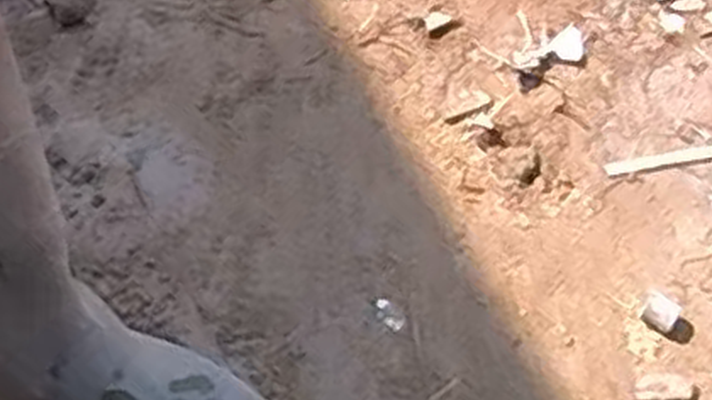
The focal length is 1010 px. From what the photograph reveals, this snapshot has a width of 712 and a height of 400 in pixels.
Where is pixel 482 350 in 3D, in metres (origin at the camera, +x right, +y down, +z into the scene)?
(0.120, 0.142, 0.961)

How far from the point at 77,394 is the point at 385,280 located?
0.35 m

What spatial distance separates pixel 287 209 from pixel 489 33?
1.088ft

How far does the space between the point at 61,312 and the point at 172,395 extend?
0.318 feet

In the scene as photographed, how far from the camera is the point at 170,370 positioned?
0.77 m

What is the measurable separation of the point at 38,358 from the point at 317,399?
27.9 cm

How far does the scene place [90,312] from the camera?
751 millimetres

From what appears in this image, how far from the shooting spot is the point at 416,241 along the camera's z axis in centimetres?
103.3

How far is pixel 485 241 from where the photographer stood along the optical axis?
1.04 metres

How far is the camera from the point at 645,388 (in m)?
0.94

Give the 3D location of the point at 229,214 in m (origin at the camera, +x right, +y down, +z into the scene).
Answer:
(-0.125, 0.014, 1.048)

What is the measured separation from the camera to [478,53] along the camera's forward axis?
116.4cm

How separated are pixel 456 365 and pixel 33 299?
15.62 inches

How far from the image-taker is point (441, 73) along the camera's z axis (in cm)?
115.5

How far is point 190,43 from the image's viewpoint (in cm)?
120.8

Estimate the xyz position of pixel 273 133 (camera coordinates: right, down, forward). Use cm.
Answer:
(-8.8, -7.4, 112.1)

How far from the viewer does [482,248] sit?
3.406ft
